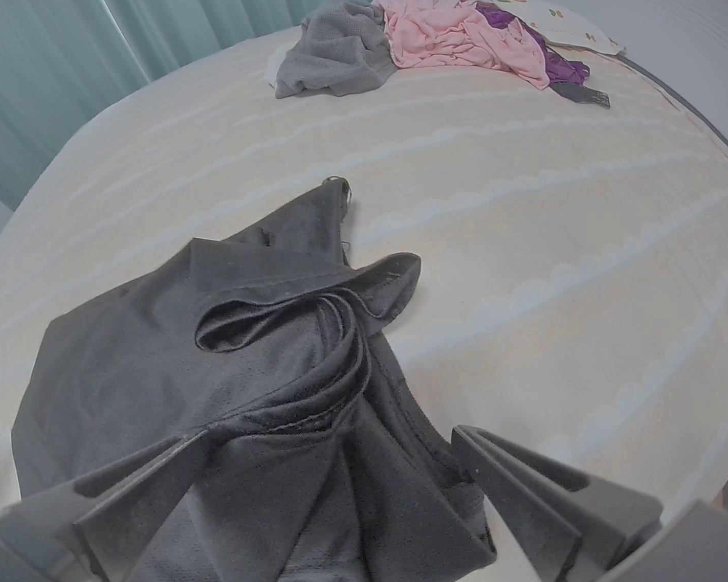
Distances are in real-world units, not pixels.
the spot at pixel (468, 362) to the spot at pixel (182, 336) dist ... 5.6 in
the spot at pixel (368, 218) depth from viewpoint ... 6.7 in
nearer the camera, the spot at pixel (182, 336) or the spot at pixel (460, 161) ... the spot at pixel (182, 336)
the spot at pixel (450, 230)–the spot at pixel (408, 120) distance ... 5.6 in
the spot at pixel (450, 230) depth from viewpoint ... 6.4 in
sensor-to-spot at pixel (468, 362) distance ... 4.8 in
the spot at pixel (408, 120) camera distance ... 9.1 in
